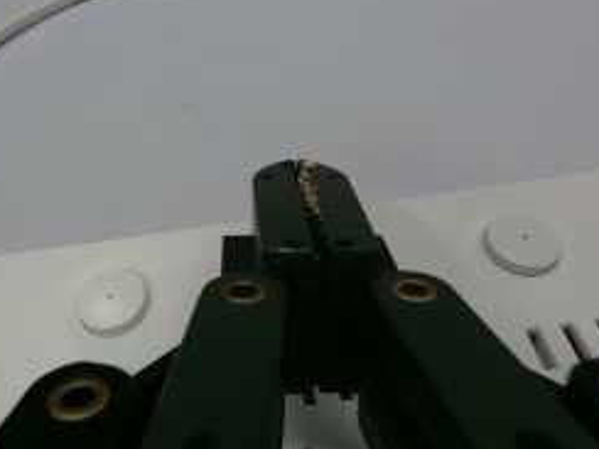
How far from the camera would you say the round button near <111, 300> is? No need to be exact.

10 cm

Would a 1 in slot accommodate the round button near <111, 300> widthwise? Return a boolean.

true

